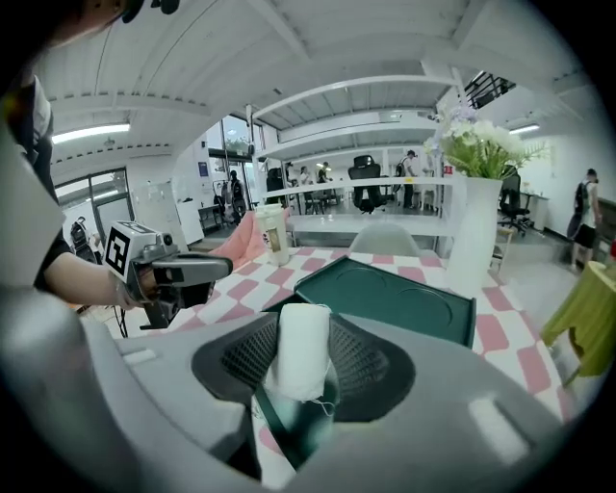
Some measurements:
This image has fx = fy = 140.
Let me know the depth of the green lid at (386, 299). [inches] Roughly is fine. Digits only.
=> 7
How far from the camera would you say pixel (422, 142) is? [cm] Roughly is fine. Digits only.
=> 113
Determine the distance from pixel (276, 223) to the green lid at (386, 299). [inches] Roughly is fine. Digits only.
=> 13
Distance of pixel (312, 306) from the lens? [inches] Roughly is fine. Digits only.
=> 4
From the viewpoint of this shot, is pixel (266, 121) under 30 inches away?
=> no
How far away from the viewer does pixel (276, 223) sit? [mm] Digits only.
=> 417
